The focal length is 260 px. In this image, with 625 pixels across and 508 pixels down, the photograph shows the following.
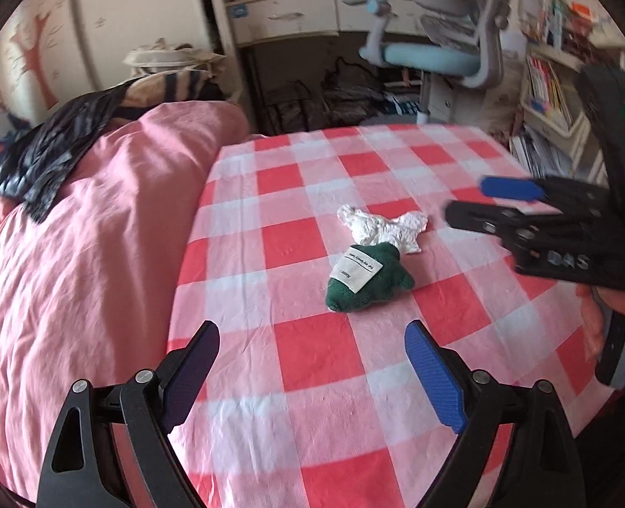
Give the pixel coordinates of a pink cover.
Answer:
(83,255)

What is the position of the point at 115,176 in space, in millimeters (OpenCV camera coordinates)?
(-306, -120, 298)

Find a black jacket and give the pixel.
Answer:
(50,155)

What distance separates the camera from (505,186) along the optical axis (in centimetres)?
16.1

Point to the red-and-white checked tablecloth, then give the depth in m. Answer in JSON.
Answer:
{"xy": [312, 400], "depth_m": 0.151}

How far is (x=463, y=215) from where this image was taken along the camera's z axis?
5.44 inches

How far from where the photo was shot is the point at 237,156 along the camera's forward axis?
362 mm

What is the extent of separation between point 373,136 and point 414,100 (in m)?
1.099

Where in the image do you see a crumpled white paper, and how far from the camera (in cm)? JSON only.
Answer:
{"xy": [385, 230], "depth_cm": 22.7}

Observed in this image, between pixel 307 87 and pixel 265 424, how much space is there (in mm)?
1561

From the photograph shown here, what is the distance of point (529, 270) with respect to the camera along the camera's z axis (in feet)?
0.283

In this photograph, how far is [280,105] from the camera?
1.172 m

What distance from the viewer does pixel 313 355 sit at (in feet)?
0.565

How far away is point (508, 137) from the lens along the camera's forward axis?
2.274ft

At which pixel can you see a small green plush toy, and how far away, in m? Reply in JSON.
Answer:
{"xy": [370, 287], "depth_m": 0.180}

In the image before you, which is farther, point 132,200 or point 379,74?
point 379,74

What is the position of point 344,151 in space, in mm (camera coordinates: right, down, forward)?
(46, -148, 347)

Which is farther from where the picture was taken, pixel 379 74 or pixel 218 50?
pixel 379 74

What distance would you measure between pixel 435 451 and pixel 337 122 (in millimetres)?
1431

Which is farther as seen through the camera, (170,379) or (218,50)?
(218,50)

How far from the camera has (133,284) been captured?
198 millimetres

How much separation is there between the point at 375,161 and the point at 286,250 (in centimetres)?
18.5
